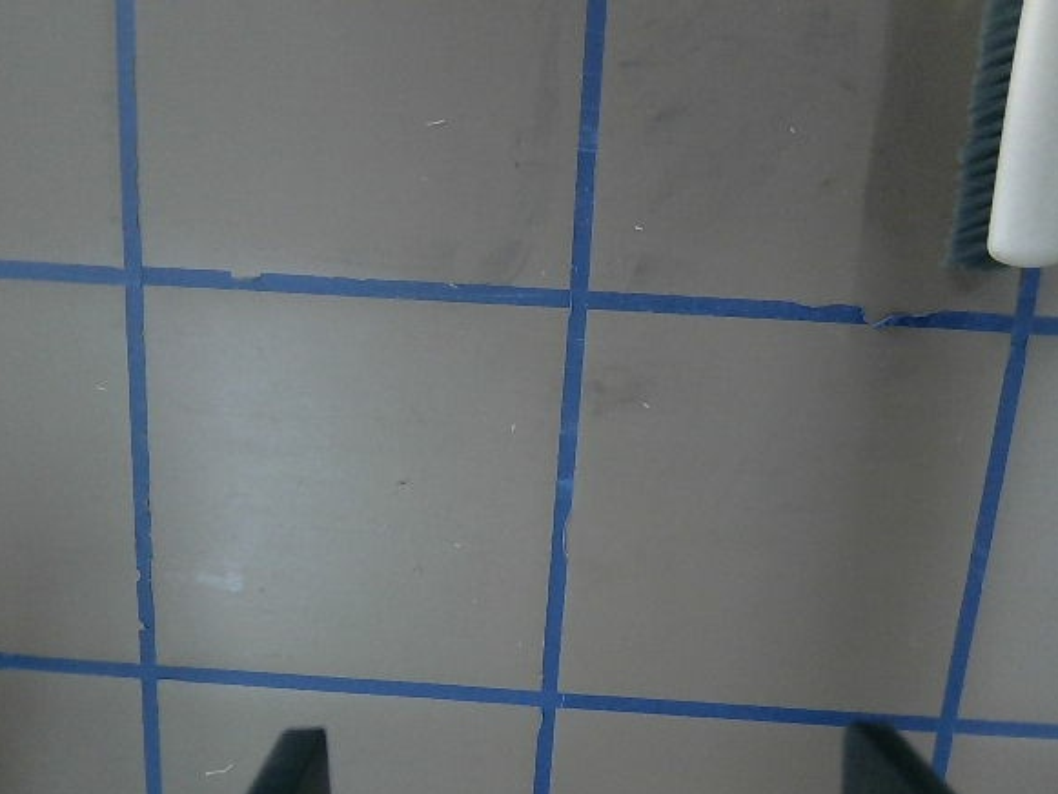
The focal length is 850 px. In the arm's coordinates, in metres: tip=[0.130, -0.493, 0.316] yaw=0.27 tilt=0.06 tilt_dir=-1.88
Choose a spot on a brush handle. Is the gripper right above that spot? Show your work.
Brush handle: at (1055, 59)
Spot straight below the gripper: (562, 456)
Gap right in the image ≈ 0.219 m
Gap up in the image ≈ 0.186 m
Image right, in the arm's axes = (cos(yaw), sin(yaw)) = (cos(0.27), sin(0.27)) = (0.964, 0.267)
Image up, in the arm's axes = (-sin(yaw), cos(yaw)) = (-0.267, 0.964)
Move = gap right × image right + gap up × image up = 0.219 × (0.964, 0.267) + 0.186 × (-0.267, 0.964) = (0.161, 0.238) m
New position = tip + move = (0.130, -0.493) + (0.161, 0.238) = (0.291, -0.255) m
Length of the move = √(0.161² + 0.238²) = 0.287 m
Lined up (within 0.02 m)? 0.287 ≥ 0.02, so no
